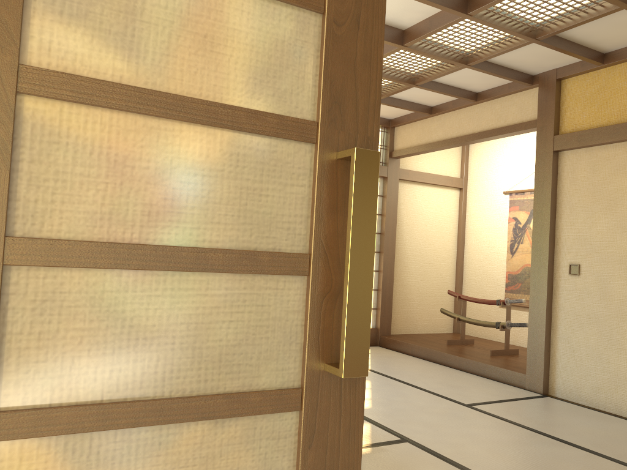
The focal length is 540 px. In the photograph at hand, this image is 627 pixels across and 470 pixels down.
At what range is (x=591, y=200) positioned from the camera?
4.71m

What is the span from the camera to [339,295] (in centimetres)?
75

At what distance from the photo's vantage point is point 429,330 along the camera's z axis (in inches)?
300

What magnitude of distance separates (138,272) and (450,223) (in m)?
7.50

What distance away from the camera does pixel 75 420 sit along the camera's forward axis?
590 mm

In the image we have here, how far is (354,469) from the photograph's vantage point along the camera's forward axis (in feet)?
2.50

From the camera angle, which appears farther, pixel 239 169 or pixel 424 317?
pixel 424 317

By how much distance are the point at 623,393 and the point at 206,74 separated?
476cm

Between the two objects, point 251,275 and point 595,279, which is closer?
point 251,275

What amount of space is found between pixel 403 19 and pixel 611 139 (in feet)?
6.54

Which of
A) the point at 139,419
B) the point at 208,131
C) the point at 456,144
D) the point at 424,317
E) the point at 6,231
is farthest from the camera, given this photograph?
the point at 424,317

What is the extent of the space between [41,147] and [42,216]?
2.9 inches

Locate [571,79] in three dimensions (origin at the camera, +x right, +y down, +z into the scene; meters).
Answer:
(2.36, -1.42, 4.96)

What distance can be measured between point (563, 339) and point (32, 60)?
5.10 meters

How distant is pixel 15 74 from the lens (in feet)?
1.84

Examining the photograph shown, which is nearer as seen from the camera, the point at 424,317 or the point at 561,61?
the point at 561,61

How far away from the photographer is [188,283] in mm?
657

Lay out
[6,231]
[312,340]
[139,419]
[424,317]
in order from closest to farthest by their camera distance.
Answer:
[6,231] < [139,419] < [312,340] < [424,317]

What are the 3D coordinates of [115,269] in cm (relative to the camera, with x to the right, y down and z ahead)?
(-22, 4, 62)

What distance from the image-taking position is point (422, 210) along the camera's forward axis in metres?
7.55

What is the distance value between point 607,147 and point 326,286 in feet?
15.3

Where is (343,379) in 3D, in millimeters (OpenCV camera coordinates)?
(41, 201, 753)

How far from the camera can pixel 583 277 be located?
15.5 ft
